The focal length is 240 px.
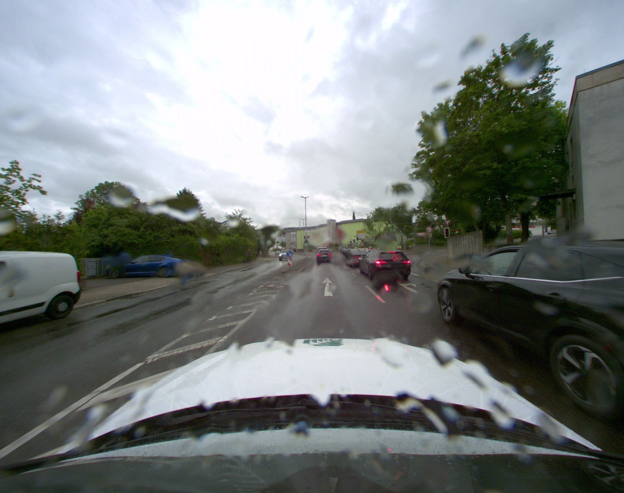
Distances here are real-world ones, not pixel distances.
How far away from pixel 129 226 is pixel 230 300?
1523 centimetres

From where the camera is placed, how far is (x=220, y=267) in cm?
2209

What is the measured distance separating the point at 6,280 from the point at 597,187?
69.2 ft

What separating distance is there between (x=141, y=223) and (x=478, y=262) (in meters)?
21.2

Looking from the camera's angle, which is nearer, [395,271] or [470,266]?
[470,266]

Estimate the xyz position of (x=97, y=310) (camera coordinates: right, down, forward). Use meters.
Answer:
(-6.18, 1.83, 7.21)

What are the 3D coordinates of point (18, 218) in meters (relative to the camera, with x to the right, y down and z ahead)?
(-10.53, -0.99, 9.08)

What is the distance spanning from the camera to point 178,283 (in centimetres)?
1299

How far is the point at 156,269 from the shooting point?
49.8ft

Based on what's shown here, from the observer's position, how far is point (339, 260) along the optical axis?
2997 centimetres

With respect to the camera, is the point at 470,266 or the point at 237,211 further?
the point at 237,211

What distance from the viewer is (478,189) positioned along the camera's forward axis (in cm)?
1581

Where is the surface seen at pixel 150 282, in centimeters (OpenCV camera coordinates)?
(-850, 189, 1307)

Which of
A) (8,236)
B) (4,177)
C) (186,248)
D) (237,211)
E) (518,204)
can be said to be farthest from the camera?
(237,211)

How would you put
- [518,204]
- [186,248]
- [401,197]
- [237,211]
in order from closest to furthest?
[186,248] → [518,204] → [237,211] → [401,197]

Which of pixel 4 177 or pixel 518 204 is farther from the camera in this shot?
pixel 518 204

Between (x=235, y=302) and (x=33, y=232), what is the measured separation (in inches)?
332

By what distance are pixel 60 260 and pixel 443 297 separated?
9487 mm

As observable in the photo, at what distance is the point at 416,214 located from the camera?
221 ft

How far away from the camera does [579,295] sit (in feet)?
7.36

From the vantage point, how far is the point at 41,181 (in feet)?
36.0

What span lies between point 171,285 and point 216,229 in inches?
1102

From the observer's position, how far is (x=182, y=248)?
18329 millimetres
